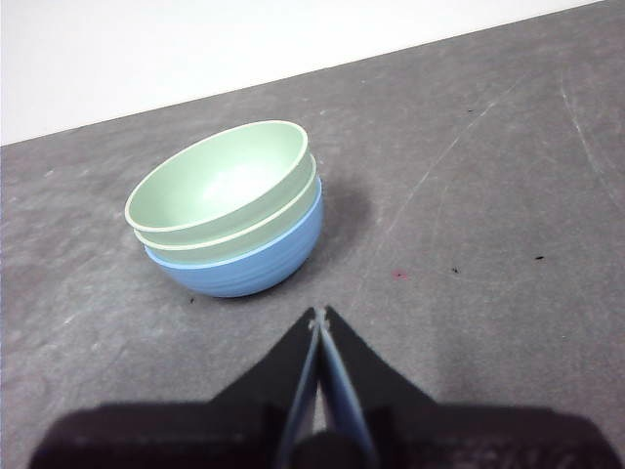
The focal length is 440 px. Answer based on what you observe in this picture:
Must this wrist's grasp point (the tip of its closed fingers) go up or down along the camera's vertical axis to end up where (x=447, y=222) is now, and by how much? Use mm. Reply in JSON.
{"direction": "up", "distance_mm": 34}

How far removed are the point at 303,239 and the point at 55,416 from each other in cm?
19.4

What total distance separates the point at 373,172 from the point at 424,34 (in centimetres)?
38.2

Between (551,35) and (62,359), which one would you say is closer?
(62,359)

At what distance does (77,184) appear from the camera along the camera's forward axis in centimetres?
59.5

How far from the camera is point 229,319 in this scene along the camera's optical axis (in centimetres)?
31.3

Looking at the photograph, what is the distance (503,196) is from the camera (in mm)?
343

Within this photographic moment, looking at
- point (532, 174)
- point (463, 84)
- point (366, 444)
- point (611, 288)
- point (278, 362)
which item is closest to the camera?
point (366, 444)

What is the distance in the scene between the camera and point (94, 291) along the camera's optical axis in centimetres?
38.1

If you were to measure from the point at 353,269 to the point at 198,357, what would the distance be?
122 mm

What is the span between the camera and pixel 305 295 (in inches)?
12.31

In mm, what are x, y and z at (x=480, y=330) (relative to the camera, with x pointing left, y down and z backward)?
(-92, 56, -253)

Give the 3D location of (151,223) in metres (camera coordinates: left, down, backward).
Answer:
(0.122, -0.007, -0.319)

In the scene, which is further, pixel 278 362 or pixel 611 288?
pixel 611 288

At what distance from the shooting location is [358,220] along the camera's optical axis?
36.9 centimetres

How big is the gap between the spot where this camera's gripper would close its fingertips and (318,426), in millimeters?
122

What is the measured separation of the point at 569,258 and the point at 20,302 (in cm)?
44.5

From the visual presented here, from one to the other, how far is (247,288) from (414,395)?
0.740 feet

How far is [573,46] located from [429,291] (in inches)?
17.31

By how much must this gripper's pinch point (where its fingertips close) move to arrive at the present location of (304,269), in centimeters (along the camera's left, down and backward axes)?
(1.2, 0.2, -20.3)

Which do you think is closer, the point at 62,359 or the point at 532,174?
the point at 62,359

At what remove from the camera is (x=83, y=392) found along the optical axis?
0.955ft

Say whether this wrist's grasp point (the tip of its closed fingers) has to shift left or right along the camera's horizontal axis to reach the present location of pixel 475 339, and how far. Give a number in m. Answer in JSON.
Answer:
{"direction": "right", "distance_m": 0.087}

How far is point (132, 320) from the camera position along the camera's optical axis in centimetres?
33.8

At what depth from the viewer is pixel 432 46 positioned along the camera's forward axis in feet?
2.242

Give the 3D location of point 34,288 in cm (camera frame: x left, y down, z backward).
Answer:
(26.4, 5.2, -40.9)

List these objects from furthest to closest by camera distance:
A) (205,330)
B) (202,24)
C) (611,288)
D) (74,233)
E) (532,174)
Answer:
(202,24) → (74,233) → (532,174) → (205,330) → (611,288)
